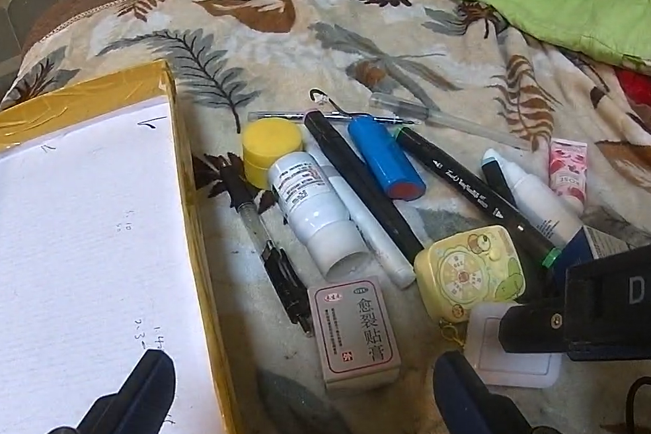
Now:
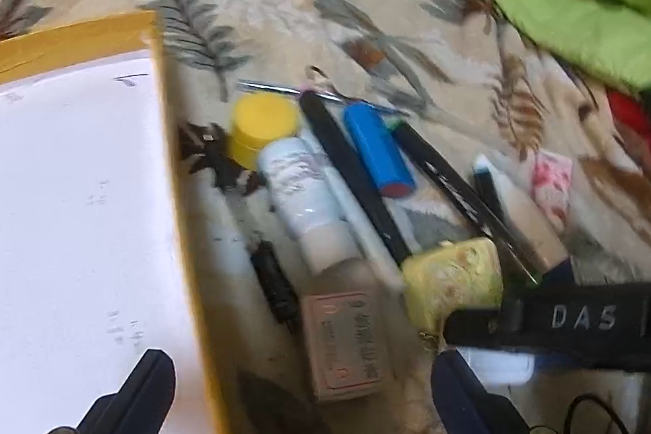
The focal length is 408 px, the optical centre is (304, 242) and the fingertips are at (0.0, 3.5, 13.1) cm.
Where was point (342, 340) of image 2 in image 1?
[346, 326]
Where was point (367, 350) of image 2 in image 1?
[372, 333]
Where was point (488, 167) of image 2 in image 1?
[496, 158]
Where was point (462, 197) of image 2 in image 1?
[471, 187]
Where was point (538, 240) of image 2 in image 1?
[554, 220]
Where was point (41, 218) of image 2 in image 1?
[75, 247]
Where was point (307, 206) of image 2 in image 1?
[312, 210]
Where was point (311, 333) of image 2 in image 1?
[318, 324]
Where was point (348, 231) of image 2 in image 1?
[354, 229]
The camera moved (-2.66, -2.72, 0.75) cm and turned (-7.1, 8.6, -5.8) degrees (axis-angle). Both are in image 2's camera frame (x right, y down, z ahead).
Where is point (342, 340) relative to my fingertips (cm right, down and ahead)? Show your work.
Match in image 1: (346, 326)
Lens distortion: small
Corrected for the turn = (346, 326) rotated by (7.1, -8.6, 5.8) degrees = (278, 275)
Parallax in y = 275 - 340 = -65 px
Pixels from centre = 275 - 242 = 33 px
Depth = (focal length * move down - pixels from centre * move ahead) / parallax = (408 * (-2.72) - 33 * 0.75) / (-65) = (-1109.76 - 24.75) / (-65) = -1134.51 / (-65) = 17.5 cm
Right of the camera = (x - centre x) * depth / focal length = (342 - 304) * 17.5 / 408 = 1.6 cm
Down from the camera = (y - centre y) * depth / focal length = (340 - 242) * 17.5 / 408 = 4.2 cm
Offset = (right, down, depth) - fingertips = (1.6, 4.2, 17.5) - (0.0, 3.5, 13.1) = (1.6, 0.7, 4.4) cm
Between the fingers? no
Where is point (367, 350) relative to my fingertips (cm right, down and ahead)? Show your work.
Match in image 1: (372, 333)
Lens distortion: small
Corrected for the turn = (372, 333) rotated by (7.1, -8.6, 5.8) degrees = (303, 283)
Parallax in y = 283 - 350 = -67 px
Pixels from centre = 283 - 242 = 41 px
Depth = (focal length * move down - pixels from centre * move ahead) / parallax = (408 * (-2.72) - 41 * 0.75) / (-67) = (-1109.76 - 30.75) / (-67) = -1140.51 / (-67) = 17.0 cm
Right of the camera = (x - centre x) * depth / focal length = (367 - 304) * 17.0 / 408 = 2.6 cm
Down from the camera = (y - centre y) * depth / focal length = (350 - 242) * 17.0 / 408 = 4.5 cm
Offset = (right, down, depth) - fingertips = (2.6, 4.5, 17.0) - (0.0, 3.5, 13.1) = (2.6, 1.0, 3.9) cm
Between the fingers? no
